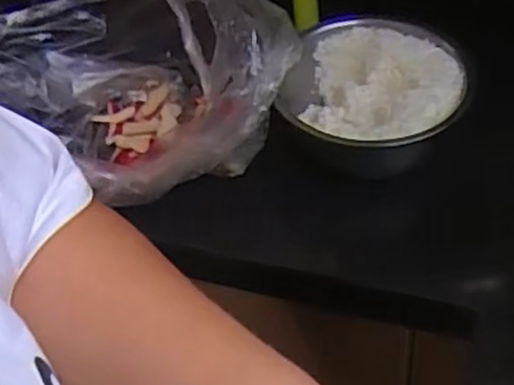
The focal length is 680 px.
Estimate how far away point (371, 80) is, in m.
0.613
